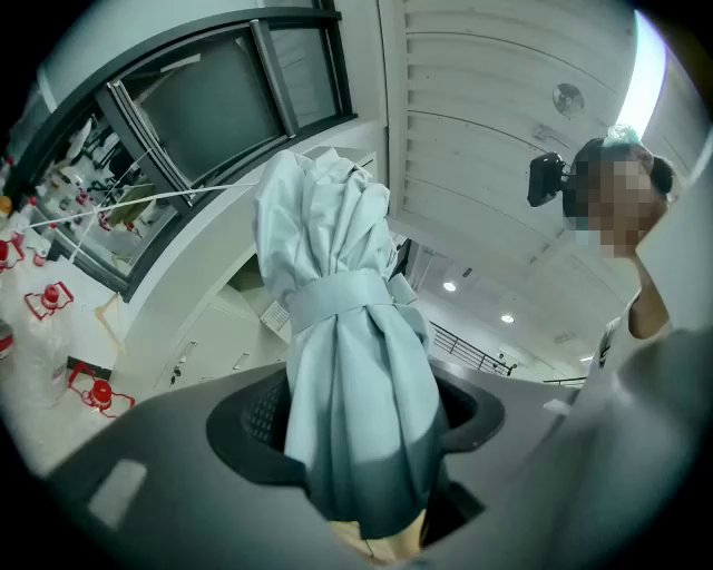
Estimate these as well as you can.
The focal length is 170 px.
What's the straight distance from the point at (413, 193) over to the umbrella located at (345, 379), in centimetres?
222.2
Would you say the umbrella located at (345, 379) lies more than 3.9 cm from where the camera is?
yep
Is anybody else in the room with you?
Yes, one person on the right.
What depth does the camera see the strap located at (333, 295) at, in centimetres?
9.6
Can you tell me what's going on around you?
A folded pale blue umbrella, fastened with a band, stands upright between the dark gripper parts in front of the camera. A person is on the right under a white ceiling with a bright light. On the left are dark-framed windows and clear plastic containers with red caps and handles.
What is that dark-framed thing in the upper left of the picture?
A window with several panes.
